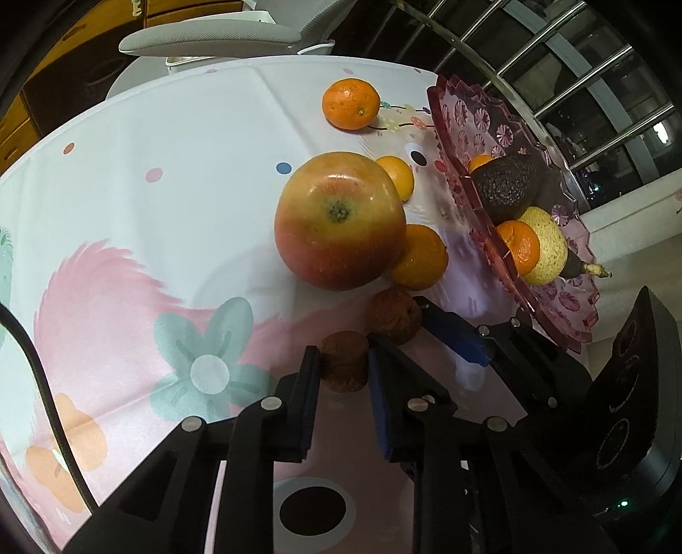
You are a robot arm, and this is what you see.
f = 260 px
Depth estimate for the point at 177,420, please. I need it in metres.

approx. 0.105 m

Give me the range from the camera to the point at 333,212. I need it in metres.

approx. 0.107 m

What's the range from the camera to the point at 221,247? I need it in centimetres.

approx. 13.6 cm

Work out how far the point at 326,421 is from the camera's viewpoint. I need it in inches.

approx. 5.3 in

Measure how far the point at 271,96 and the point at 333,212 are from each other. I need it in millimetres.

approx. 159 mm

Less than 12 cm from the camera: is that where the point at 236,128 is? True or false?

false

